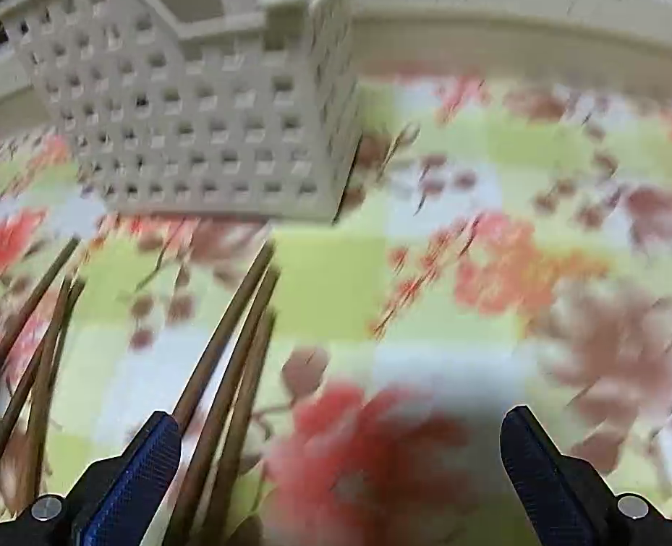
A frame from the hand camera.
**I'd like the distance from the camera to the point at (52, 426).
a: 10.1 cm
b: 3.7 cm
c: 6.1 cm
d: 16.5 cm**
d

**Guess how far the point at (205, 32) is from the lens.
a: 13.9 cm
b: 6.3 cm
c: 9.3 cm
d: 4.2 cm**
a

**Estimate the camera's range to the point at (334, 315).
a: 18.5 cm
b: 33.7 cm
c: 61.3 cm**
a

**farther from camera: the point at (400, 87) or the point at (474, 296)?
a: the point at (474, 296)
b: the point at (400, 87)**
b

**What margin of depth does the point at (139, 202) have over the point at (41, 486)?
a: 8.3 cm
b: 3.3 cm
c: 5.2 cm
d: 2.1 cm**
a

